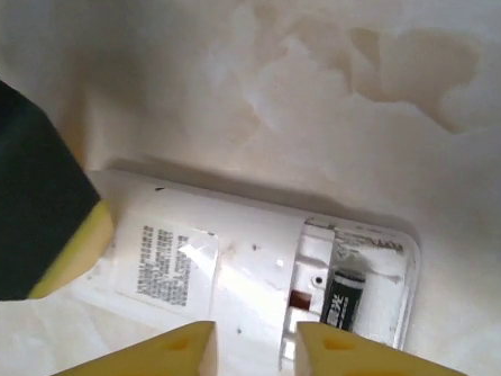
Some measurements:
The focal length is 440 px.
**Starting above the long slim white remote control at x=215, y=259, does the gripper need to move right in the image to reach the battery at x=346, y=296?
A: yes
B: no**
A: yes

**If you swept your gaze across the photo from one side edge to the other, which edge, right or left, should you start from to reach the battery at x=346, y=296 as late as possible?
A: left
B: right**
A: left

